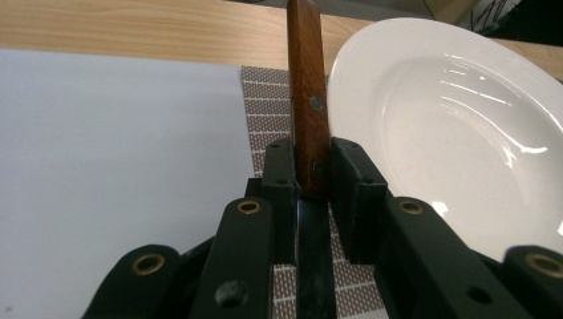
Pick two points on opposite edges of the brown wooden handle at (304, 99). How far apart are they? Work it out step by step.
Real span ≈ 1.3 cm
Endpoints: (290, 100), (325, 98)
Span in the image = √((325 - 290)² + (100 - 98)²) = 35 px
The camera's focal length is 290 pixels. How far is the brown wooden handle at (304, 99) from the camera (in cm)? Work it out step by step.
Distance = focal length × real span / span in the image = 290 × 1.3 / 35 = 10.8 cm
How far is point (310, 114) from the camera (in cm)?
10.2
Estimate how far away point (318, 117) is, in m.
0.10
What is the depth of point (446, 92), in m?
0.21
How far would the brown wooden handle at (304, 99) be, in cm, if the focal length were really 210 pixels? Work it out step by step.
Distance = focal length × real span / span in the image = 210 × 1.3 / 35 = 7.8 cm
